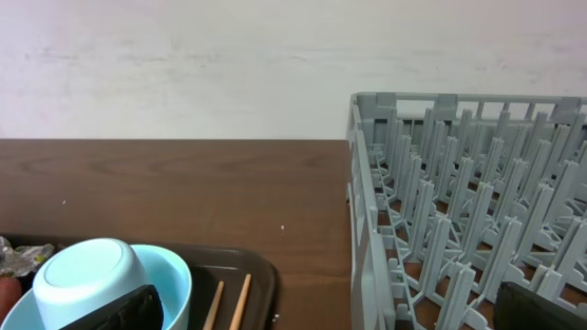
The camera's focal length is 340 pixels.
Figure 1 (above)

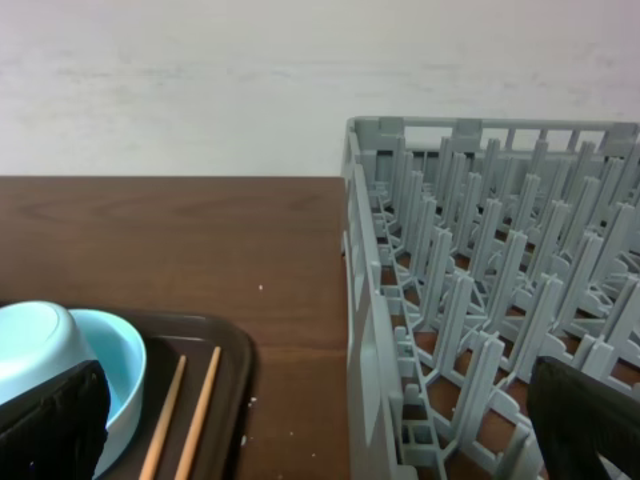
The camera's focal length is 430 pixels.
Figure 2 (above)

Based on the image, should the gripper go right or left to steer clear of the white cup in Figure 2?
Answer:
right
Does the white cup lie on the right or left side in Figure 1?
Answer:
left
